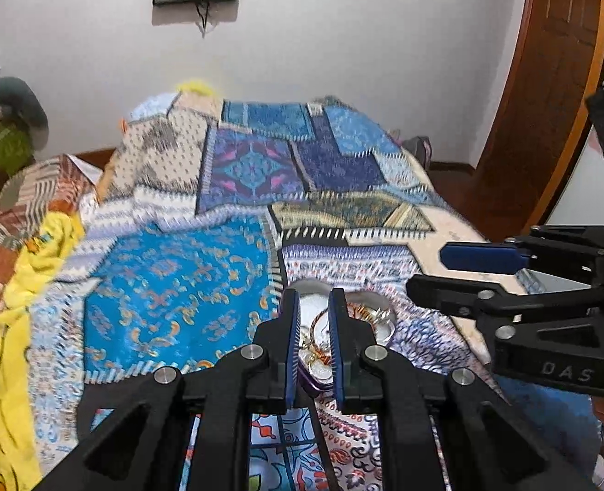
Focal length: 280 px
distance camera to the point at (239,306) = 10.5 inches.
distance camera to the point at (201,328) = 9.2 inches.
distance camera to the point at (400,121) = 62.8 inches.
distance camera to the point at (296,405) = 7.7 inches.
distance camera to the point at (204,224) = 16.1 inches.
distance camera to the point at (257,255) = 12.8 inches.
